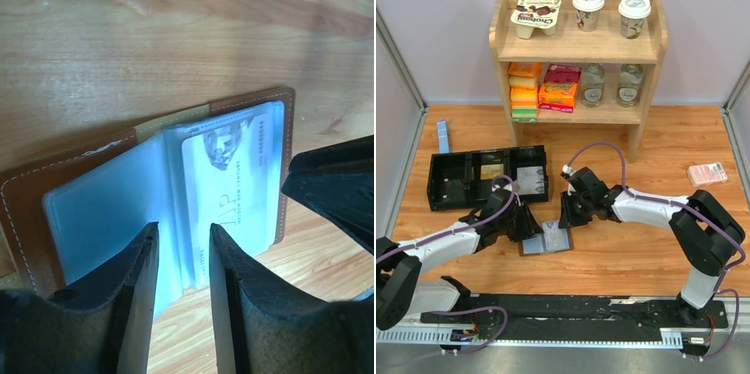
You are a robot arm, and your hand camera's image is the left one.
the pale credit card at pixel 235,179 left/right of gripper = right
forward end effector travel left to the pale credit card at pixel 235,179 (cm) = 3.4
